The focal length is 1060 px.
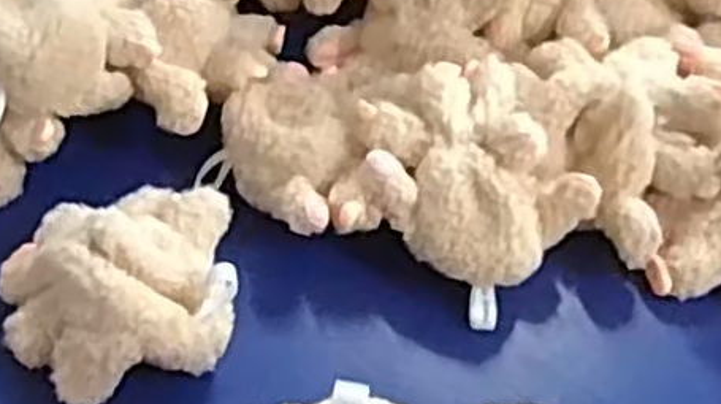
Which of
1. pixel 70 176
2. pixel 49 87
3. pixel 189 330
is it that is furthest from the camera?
pixel 70 176

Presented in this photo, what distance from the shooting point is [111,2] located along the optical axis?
0.56 metres

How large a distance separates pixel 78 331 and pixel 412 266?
17.7 cm

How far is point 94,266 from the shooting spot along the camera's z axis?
472mm

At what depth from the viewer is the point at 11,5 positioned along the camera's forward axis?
522 mm

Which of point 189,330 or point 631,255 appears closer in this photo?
point 189,330

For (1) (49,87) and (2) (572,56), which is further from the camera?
(2) (572,56)

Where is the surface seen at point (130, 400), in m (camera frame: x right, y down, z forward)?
(-0.108, 0.093, 0.495)

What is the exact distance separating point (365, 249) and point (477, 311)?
0.07m

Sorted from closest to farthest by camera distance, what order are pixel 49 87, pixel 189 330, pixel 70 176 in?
pixel 189 330 < pixel 49 87 < pixel 70 176

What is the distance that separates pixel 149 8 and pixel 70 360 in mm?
207

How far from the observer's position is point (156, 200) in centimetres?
52.5

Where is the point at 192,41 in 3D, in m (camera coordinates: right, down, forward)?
(-0.093, -0.089, 0.585)

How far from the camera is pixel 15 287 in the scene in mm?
504

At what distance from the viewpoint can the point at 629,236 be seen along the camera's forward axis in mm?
556

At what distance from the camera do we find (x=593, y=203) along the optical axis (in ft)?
1.80

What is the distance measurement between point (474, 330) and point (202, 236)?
0.487ft

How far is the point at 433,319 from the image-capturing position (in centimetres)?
55.2

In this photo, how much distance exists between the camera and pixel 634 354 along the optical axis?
55.3cm

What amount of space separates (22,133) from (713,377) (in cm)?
37.4

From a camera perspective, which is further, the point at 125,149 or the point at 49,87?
the point at 125,149

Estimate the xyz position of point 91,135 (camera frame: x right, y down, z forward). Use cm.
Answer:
(-15.1, -3.7, 58.7)
